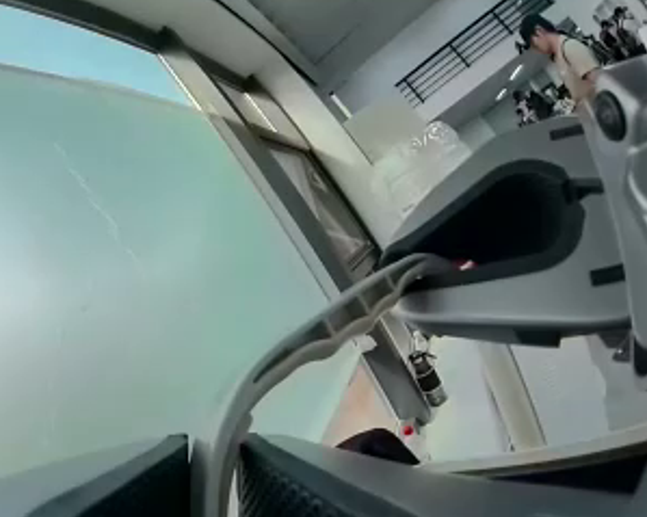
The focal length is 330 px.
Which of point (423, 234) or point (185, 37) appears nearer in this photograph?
point (423, 234)

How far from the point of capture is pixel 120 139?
2.419 ft

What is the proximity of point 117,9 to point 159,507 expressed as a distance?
1.74 metres

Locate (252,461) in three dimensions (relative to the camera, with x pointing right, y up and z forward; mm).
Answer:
(-17, -59, 84)

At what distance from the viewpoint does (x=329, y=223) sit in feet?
5.62

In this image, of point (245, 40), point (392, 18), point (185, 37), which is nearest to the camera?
point (185, 37)

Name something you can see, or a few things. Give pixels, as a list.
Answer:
- thin gray rim band [254, 396]

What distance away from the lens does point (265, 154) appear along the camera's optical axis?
4.432 feet

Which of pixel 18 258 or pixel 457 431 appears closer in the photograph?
pixel 18 258

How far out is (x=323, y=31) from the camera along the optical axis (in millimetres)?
2698

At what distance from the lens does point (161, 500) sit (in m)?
0.07

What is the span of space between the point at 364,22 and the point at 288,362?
3.69 metres

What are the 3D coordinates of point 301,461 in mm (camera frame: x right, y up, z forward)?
(-3, -53, 79)

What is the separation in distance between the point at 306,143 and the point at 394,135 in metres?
0.56

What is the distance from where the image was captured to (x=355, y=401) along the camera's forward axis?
44.99 inches

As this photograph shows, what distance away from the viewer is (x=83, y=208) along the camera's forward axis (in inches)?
20.69

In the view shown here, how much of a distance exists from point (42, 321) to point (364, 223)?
198.4 centimetres

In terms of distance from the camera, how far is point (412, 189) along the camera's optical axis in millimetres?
882
